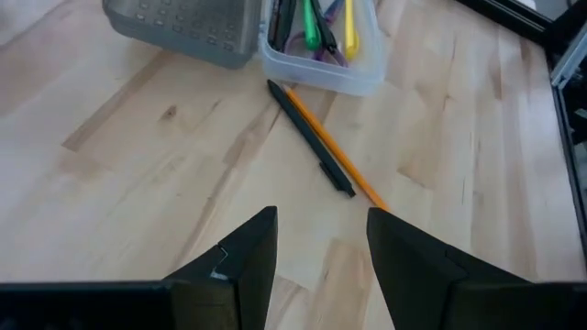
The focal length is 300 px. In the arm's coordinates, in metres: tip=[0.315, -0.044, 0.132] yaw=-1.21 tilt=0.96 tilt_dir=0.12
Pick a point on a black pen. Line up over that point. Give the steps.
Black pen: at (310, 137)
Going straight down, the gripper lands at: (250, 287)
Error right in the image ~ 0.043 m
Error up in the image ~ 0.136 m
Image right, in the arm's axes = (cos(yaw), sin(yaw)) = (cos(-1.21), sin(-1.21)) = (0.353, -0.936)
Image up, in the arm's axes = (-sin(yaw), cos(yaw)) = (0.936, 0.353)
Move = error right * image right + error up * image up = 0.043 * (0.353, -0.936) + 0.136 * (0.936, 0.353) = (0.142, 0.008) m
New position = tip + move = (0.315, -0.044) + (0.142, 0.008) = (0.457, -0.036) m
Distance to move = sqrt(0.142**2 + 0.008**2) = 0.142 m
Already lined up (within 0.02 m)? 0.142 >= 0.02, so no
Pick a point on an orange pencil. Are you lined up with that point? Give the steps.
Orange pencil: at (353, 174)
Going straight down, the gripper lands at: (250, 287)
Error right in the image ~ 0.088 m
Error up in the image ~ 0.105 m
Image right, in the arm's axes = (cos(yaw), sin(yaw)) = (cos(-1.21), sin(-1.21)) = (0.353, -0.936)
Image up, in the arm's axes = (-sin(yaw), cos(yaw)) = (0.936, 0.353)
Move = error right * image right + error up * image up = 0.088 * (0.353, -0.936) + 0.105 * (0.936, 0.353) = (0.129, -0.045) m
New position = tip + move = (0.315, -0.044) + (0.129, -0.045) = (0.444, -0.089) m
Distance to move = sqrt(0.129**2 + (-0.045)**2) = 0.137 m
Lined up (within 0.02 m)? 0.137 >= 0.02, so no
